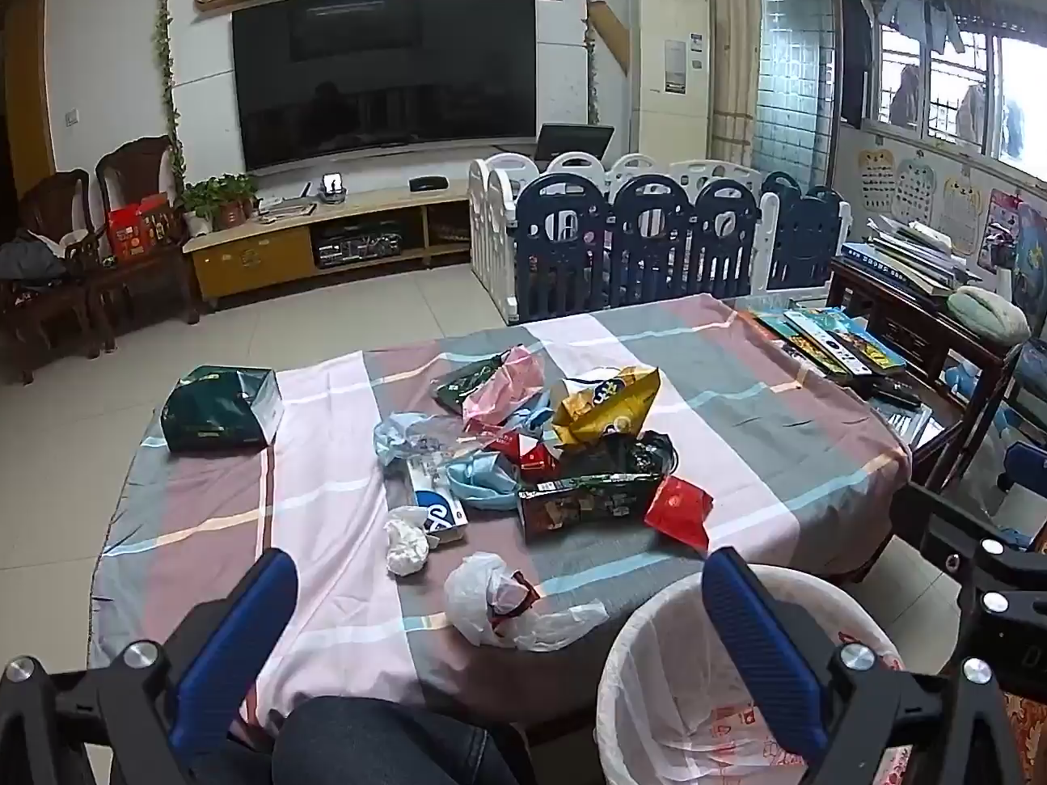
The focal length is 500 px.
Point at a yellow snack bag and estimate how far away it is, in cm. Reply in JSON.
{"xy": [610, 399], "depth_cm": 49.3}
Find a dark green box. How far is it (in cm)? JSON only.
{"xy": [219, 411], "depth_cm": 55.9}
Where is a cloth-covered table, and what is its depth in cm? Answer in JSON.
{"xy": [759, 395], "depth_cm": 64.0}
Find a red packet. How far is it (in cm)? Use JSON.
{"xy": [678, 512], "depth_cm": 43.7}
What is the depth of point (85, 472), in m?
1.28
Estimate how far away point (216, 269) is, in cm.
210.0
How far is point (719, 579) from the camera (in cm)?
10.1
